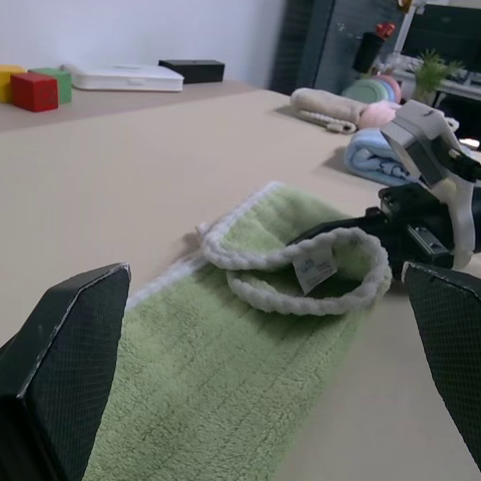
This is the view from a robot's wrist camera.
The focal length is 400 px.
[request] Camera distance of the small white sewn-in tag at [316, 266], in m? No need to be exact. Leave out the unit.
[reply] 0.24
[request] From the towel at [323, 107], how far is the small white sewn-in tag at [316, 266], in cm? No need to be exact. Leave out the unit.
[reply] 54
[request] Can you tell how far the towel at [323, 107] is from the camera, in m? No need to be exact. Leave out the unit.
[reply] 0.70
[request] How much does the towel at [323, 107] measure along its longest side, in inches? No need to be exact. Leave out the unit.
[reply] 5
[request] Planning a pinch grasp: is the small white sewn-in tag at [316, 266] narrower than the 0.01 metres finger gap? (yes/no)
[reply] no
